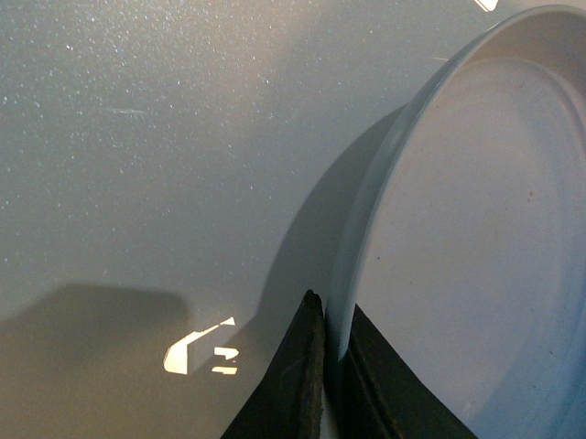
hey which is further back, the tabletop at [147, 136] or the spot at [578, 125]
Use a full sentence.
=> In this photo, of the tabletop at [147, 136] and the spot at [578, 125], the more distant one is the spot at [578, 125].
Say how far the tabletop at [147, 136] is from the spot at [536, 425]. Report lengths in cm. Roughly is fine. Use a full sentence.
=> distance from the tabletop at [147, 136] to the spot at [536, 425] is roughly 21 centimeters
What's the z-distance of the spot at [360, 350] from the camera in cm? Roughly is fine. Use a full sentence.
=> The picture puts the spot at [360, 350] at a depth of 7 centimeters.
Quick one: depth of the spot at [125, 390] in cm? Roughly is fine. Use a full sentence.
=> The range from the camera to the spot at [125, 390] is 10 centimeters.
